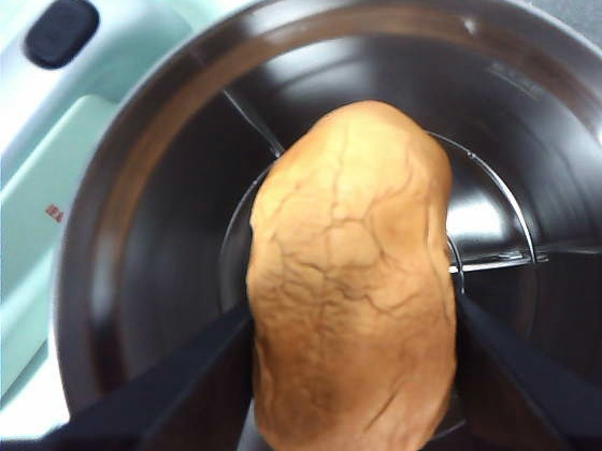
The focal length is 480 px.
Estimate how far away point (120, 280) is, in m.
0.12
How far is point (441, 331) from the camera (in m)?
0.09
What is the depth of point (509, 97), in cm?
13.3
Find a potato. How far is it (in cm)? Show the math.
Pixel: (353, 291)
Edge pixels: (246, 275), (450, 275)
Apparent size = 450 - 246 = 204 px
Real size ≈ 4.1 cm
Distance = focal length × real size / apparent size = 480 × 4.1 / 204 = 9.6 cm
